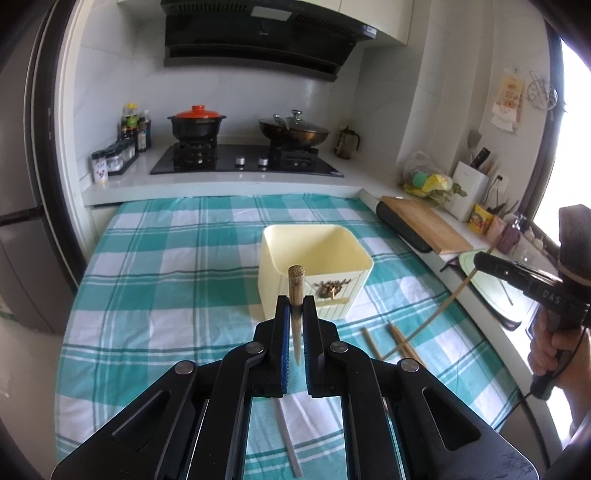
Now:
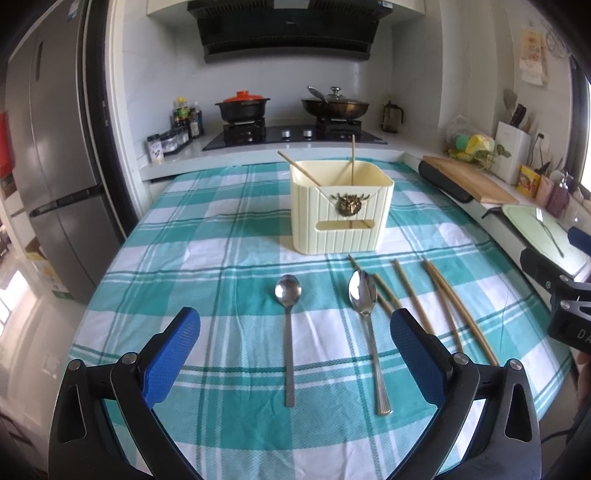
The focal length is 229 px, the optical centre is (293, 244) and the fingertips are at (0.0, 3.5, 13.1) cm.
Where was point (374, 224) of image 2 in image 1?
[348, 300]
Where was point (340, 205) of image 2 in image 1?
[322, 290]
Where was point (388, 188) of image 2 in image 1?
[367, 269]
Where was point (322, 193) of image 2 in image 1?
[306, 282]
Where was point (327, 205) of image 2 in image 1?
[308, 290]
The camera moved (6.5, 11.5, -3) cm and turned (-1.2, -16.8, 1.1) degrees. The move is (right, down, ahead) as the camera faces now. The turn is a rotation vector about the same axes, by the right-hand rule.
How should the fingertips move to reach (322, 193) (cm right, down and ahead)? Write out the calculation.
In image 1: (306, 282)
Lens distortion: small
Corrected for the turn = (306, 282) rotated by (1.2, 16.8, -1.1) degrees = (377, 278)
Parallax in y = 278 - 193 = 85 px
Pixels from centre = 278 - 244 = 34 px
Depth = (focal length · move down - pixels from centre · move ahead) / parallax = (229 · 11.5 - 34 · (-3)) / 85 = (2633.5 - (-102)) / 85 = 2735.5 / 85 = 32.2 cm
Right of the camera ≈ 4.2 cm
Down from the camera ≈ -7.3 cm
Offset = (right, down, depth) - fingertips = (4.2, -7.3, 32.2) - (0.0, 3.5, 13.1) = (4.2, -10.8, 19.1) cm
Would closing now pinch that exact spot? no
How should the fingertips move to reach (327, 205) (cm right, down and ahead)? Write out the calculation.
In image 1: (308, 290)
Lens distortion: small
Corrected for the turn = (308, 290) rotated by (1.2, 16.8, -1.1) degrees = (380, 287)
Parallax in y = 287 - 205 = 82 px
Pixels from centre = 287 - 244 = 43 px
Depth = (focal length · move down - pixels from centre · move ahead) / parallax = (229 · 11.5 - 43 · (-3)) / 82 = (2633.5 - (-129)) / 82 = 2762.5 / 82 = 33.7 cm
Right of the camera ≈ 5.0 cm
Down from the camera ≈ -5.9 cm
Offset = (right, down, depth) - fingertips = (5.0, -5.9, 33.7) - (0.0, 3.5, 13.1) = (5.0, -9.4, 20.6) cm
Would closing now pinch that exact spot? no
